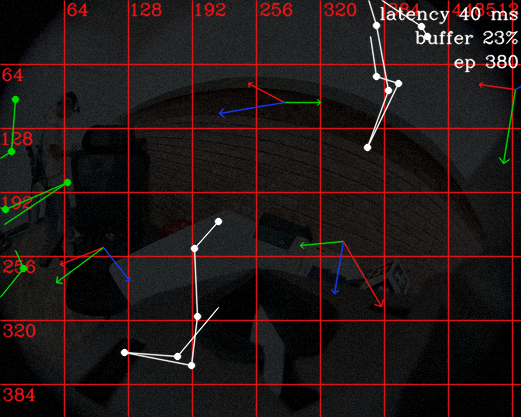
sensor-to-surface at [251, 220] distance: 69.1 cm
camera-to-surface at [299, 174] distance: 56.2 cm
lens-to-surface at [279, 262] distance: 42.8 cm
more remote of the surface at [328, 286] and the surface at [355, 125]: The surface at [355, 125]
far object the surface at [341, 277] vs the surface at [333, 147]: The surface at [333, 147]
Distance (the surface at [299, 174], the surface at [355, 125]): 36.9 cm
